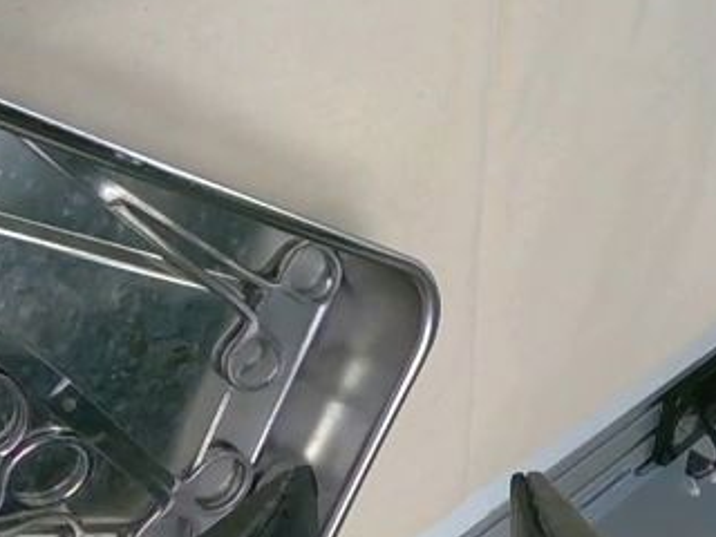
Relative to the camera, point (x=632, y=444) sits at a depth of 565 millimetres.
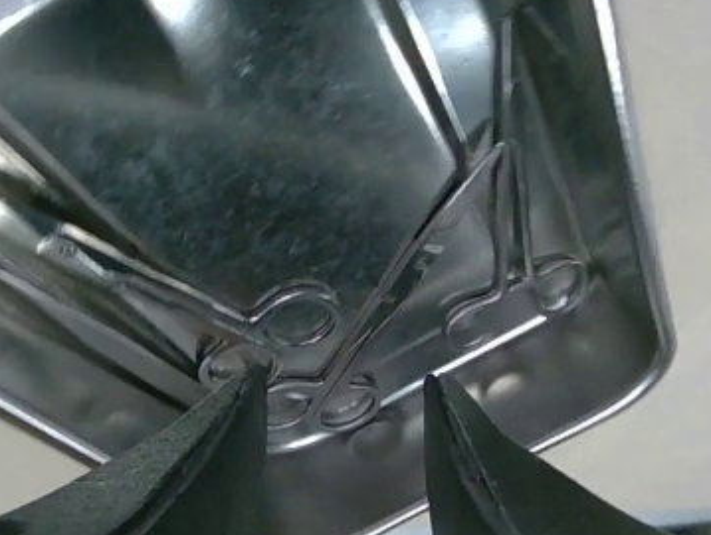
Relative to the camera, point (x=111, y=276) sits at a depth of 214 millimetres.
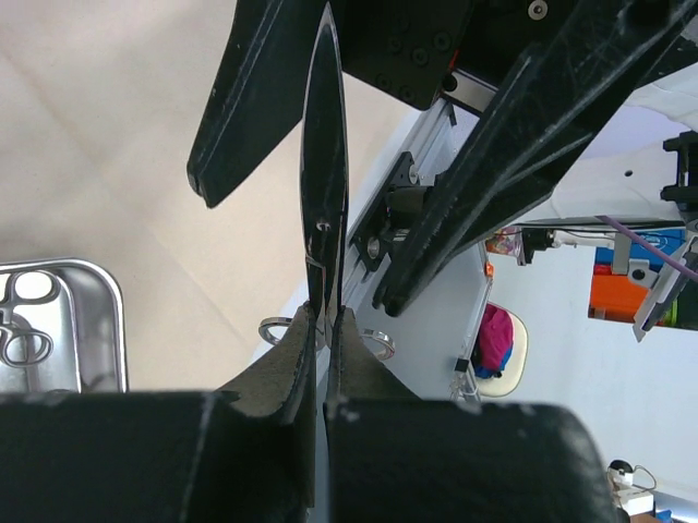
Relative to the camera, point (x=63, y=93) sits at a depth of 255 millimetres.
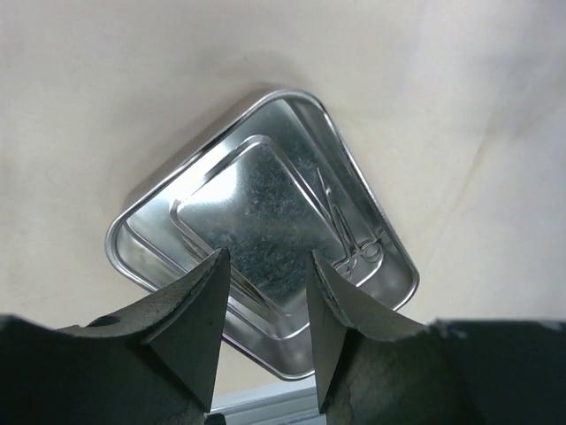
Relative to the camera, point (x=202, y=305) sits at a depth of 97 millimetres.
